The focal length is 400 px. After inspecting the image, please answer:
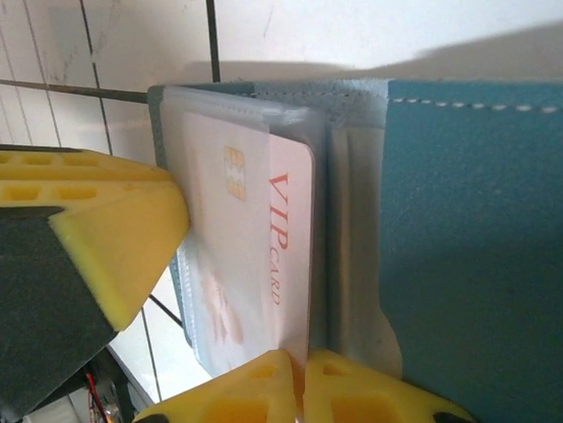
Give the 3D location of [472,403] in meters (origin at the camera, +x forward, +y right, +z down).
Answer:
(0.063, 0.031, 0.031)

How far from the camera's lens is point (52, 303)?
0.092m

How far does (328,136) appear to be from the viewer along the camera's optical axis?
81 mm

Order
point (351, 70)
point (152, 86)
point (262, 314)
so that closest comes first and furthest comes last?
point (351, 70) → point (262, 314) → point (152, 86)

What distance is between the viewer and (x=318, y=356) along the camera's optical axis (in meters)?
0.083

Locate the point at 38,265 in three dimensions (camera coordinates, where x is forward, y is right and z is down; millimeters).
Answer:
(89, -54, 12)

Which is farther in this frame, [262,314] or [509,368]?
[262,314]

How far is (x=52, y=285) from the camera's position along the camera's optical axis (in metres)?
0.091

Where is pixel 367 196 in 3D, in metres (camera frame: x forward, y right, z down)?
(0.077, 0.017, -0.003)

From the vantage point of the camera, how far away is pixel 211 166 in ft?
0.353

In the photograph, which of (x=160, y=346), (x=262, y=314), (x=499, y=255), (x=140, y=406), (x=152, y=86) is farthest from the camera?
(x=140, y=406)

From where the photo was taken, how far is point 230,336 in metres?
0.121

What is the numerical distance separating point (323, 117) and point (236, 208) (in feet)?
0.111

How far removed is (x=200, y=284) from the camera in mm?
135

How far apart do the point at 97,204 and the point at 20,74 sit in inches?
10.83

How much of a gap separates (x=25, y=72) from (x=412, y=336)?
32.0 cm

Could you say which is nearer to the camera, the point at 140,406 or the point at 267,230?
the point at 267,230

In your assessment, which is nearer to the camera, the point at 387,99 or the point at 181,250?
the point at 387,99

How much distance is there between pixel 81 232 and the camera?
0.297ft

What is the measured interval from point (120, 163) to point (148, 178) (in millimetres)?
12

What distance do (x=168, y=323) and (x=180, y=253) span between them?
6.9 centimetres

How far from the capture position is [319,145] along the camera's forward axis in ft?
0.262

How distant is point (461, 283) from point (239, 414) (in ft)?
0.145
